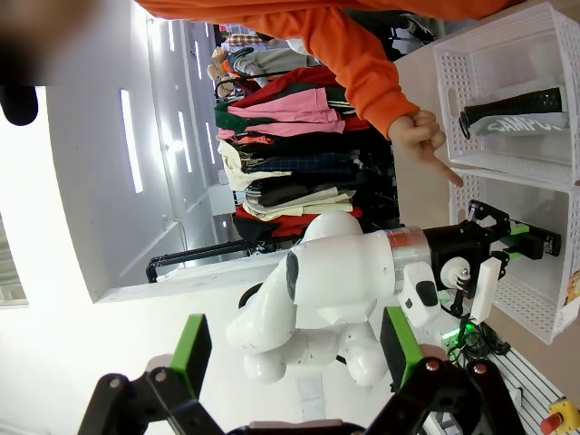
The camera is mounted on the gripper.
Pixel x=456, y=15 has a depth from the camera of 0.44 m.
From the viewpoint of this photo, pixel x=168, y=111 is 4.40 m away.
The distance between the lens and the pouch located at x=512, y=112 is 0.33 m.
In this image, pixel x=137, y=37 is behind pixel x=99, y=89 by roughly 0.95 m.
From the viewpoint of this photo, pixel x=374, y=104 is 0.50 m away.
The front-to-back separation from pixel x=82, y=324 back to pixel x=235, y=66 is 0.81 m.
